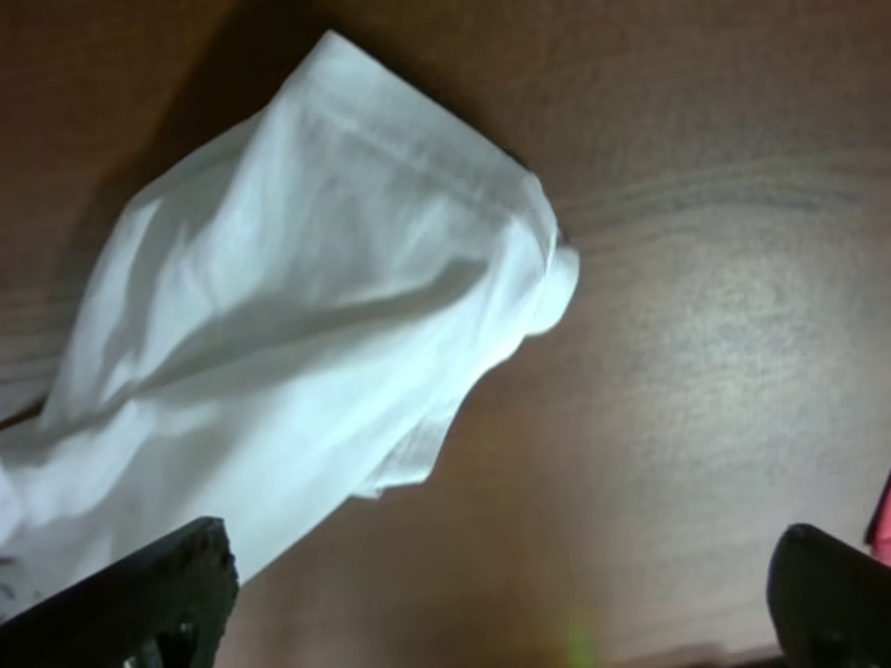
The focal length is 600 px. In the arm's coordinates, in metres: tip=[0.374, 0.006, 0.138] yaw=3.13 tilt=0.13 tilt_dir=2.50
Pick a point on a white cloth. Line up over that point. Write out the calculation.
White cloth: pixel (335, 268)
Spot straight below the gripper: (464, 267)
Offset right in the picture ~ -0.043 m
Offset up in the picture ~ -0.002 m
Picture right, in the arm's axes = (cos(yaw), sin(yaw)) = (cos(3.13), sin(3.13)) = (-1.000, 0.012)
Picture up, in the arm's axes = (-sin(yaw), cos(yaw)) = (-0.012, -1.000)
Move = offset right * picture right + offset up * picture up = -0.043 * (-1.000, 0.012) + (-0.002) * (-0.012, -1.000) = (0.043, 0.001) m
Goal = tip + move = (0.374, 0.006) + (0.043, 0.001) = (0.417, 0.007) m
Length of the move = sqrt(0.043**2 + 0.001**2) = 0.043 m
Already lined up (within 0.02 m)? 0.043 >= 0.02, so no
